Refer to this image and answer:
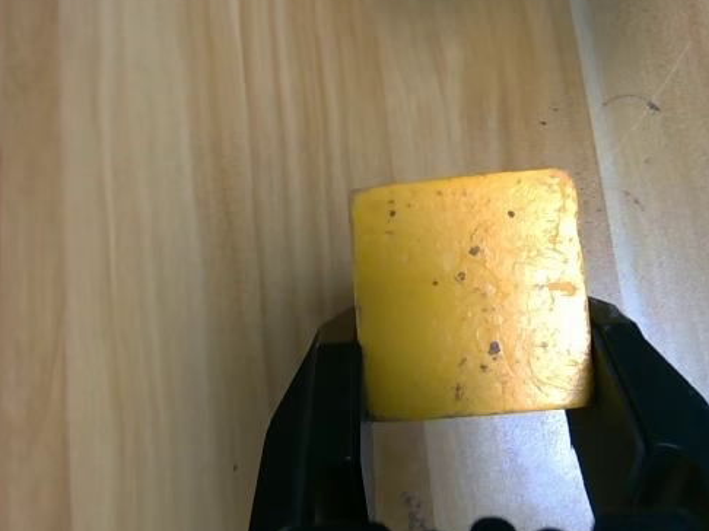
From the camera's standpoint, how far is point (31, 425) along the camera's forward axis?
22.3 cm

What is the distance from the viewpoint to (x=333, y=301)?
0.732ft

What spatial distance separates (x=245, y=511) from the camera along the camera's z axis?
0.208 meters

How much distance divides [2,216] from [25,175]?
0.063 feet

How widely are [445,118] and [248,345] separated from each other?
0.391ft

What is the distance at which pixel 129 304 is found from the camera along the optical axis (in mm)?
231

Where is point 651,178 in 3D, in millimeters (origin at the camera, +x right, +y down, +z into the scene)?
(116, -34, 221)

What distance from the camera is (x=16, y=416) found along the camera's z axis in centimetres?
22.4

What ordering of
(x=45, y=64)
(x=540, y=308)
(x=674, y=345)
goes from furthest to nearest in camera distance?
(x=45, y=64) → (x=674, y=345) → (x=540, y=308)

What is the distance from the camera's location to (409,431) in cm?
20.7

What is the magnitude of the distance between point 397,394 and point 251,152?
162 millimetres

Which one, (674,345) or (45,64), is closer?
(674,345)

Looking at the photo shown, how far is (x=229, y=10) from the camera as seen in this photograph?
257 millimetres

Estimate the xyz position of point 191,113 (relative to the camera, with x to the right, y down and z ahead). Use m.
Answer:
(-0.068, -0.063, 0.248)

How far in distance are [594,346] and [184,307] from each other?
168mm

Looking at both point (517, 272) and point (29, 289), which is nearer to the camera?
point (517, 272)

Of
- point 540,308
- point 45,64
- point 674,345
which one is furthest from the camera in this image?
point 45,64

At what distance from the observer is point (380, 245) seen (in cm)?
10.9

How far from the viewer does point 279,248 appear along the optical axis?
0.756 feet

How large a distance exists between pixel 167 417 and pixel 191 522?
0.039 meters

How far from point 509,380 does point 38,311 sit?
0.664 feet

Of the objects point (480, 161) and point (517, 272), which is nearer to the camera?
point (517, 272)

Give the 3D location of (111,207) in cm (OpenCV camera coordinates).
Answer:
(-9.9, -2.3, 24.2)
